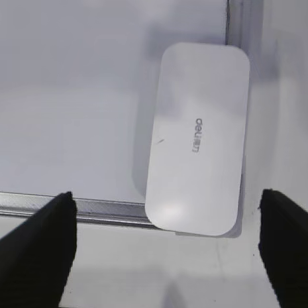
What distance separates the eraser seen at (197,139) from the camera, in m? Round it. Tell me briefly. The estimated depth of the eraser seen at (197,139) from the camera is 0.21 meters.
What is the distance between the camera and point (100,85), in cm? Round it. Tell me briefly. The camera sees point (100,85) at a depth of 26 centimeters.
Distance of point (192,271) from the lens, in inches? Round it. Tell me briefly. Seen from the camera, point (192,271) lies at a depth of 10 inches.
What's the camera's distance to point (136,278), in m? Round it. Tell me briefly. Point (136,278) appears at a camera distance of 0.26 meters.
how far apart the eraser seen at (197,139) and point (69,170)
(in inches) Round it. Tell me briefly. Measured in 3D, the distance from the eraser seen at (197,139) to point (69,170) is 4 inches.
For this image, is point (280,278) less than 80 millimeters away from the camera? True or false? false
